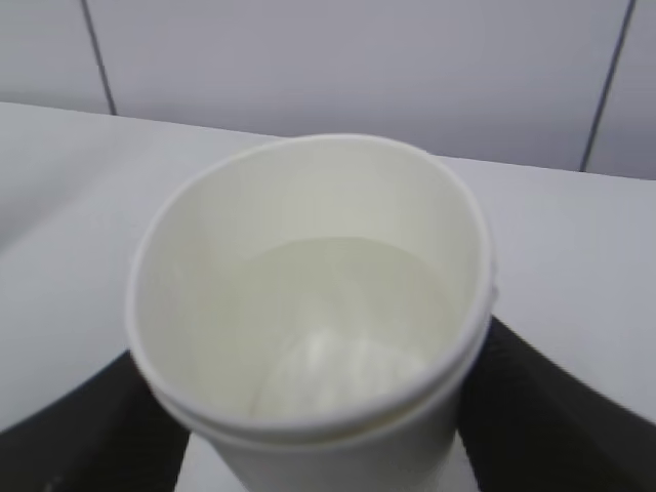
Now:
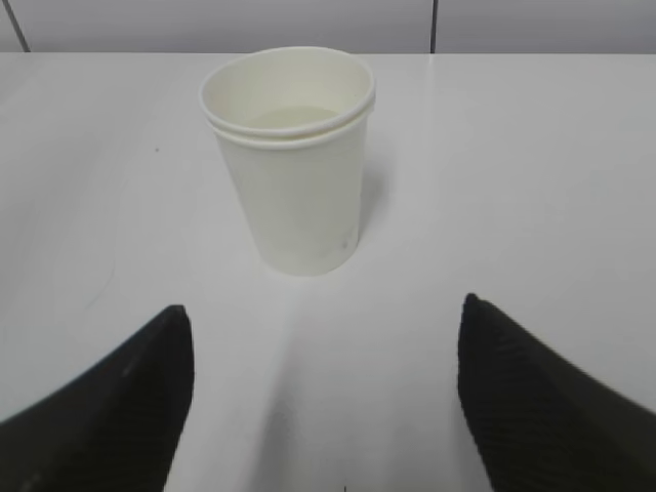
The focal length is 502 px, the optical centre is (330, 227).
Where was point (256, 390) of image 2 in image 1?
out of view
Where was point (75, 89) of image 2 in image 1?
[154, 172]
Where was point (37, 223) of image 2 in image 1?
[76, 379]
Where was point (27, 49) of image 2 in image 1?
[111, 111]
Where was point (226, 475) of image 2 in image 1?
out of view
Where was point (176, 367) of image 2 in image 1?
on the gripper
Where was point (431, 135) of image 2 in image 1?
[614, 309]
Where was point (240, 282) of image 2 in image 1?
out of view
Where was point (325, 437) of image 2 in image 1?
out of view
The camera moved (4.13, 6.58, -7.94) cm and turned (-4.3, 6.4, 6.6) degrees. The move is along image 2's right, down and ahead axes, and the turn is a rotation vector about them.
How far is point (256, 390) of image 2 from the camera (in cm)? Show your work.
Match in image 1: out of view, so can't triangulate
Depth by eye ≈ 20.3 cm
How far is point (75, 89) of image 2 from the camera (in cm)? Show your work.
Match in image 1: (154, 172)
Lens distortion: small
Without the rotation = (154, 172) rotated by (4.3, -6.4, -6.6) degrees = (78, 155)
Shift in y = 155 − 89 = 66 px
Pixels from centre = 155 − 227 = -72 px
Depth = (focal length × move down − pixels from centre × move ahead) ÷ shift = (502 × 6.58 − (-72) × (-7.94)) ÷ 66 = (3303.16 − 571.68) ÷ 66 = 2731.48 ÷ 66 = 41.4 cm
